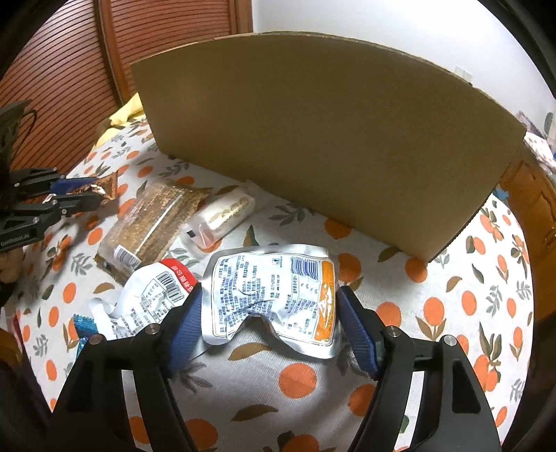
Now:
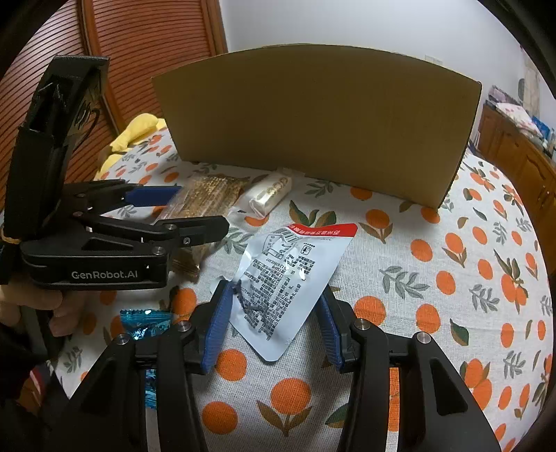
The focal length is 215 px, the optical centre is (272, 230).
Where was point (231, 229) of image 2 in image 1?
[179, 251]
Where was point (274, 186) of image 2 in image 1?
[231, 209]
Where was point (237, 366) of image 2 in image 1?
hidden
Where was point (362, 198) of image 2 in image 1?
[336, 236]
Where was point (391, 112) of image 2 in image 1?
[389, 141]
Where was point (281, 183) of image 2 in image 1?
[240, 205]
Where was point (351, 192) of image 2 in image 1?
[325, 225]
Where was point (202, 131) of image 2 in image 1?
[175, 127]
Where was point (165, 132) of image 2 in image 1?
hidden
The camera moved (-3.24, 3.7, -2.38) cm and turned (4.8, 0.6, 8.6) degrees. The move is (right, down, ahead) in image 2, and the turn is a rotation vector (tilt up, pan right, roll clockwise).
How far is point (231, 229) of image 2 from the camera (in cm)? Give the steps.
In image 1: (179, 251)
Lens distortion: too large to triangulate
Depth by eye ~ 16.4 cm
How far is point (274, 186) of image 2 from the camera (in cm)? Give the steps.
In image 1: (231, 209)
Lens distortion: small
With the camera's turn undone = (231, 209) rotated by (-4.8, -0.6, -8.6) degrees = (227, 234)
Parallax in y = 234 - 186 = 48 px
Pixels from centre = 234 - 230 = 4 px
Depth = (focal length * move down - pixels from centre * move ahead) / parallax = (215 * 3.7 - 4 * (-2.38)) / 48 = (795.5 - (-9.52)) / 48 = 805.02 / 48 = 16.8 cm
